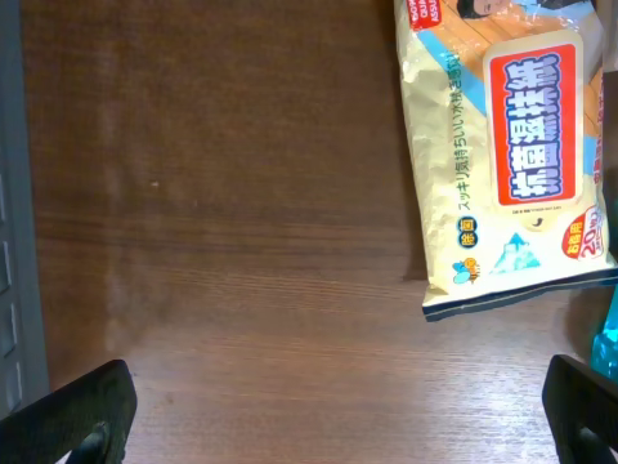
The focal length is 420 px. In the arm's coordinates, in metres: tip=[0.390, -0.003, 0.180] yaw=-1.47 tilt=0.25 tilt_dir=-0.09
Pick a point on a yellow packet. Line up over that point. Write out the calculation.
Yellow packet: pixel (500, 57)
Where the gripper would land: (326, 224)
Offset right in the image: about 0.096 m
Offset up in the image: about 0.100 m
Image right, in the arm's axes = (cos(yaw), sin(yaw)) = (cos(-1.47), sin(-1.47)) = (0.101, -0.995)
Image up, in the arm's axes = (-sin(yaw), cos(yaw)) = (0.995, 0.101)
Move = offset right * image right + offset up * image up = 0.096 * (0.101, -0.995) + 0.100 * (0.995, 0.101) = (0.109, -0.085) m
Goal = tip + move = (0.390, -0.003) + (0.109, -0.085) = (0.499, -0.088) m
Distance to move = sqrt(0.109^2 + (-0.085)^2) = 0.138 m
Lined up before the move (within 0.02 m)? 0.138 >= 0.02, so no
